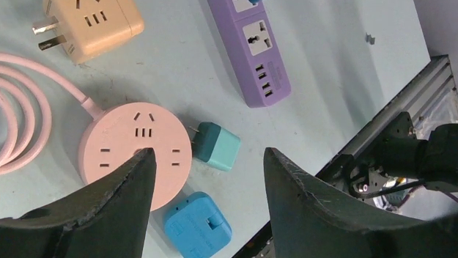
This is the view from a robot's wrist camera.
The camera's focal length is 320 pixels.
> If a zoomed-in crop is centered on the dark blue cube socket adapter seen at x=197, y=229 and I want it on the tan cube adapter seen at x=94, y=18 instead, which way do I slide the crop, right or left?
Left
> Which direction, left or right, is a sideways-moving arm going if it passes over the tan cube adapter seen at x=94, y=18 before the dark blue cube socket adapter seen at x=197, y=229?
Right
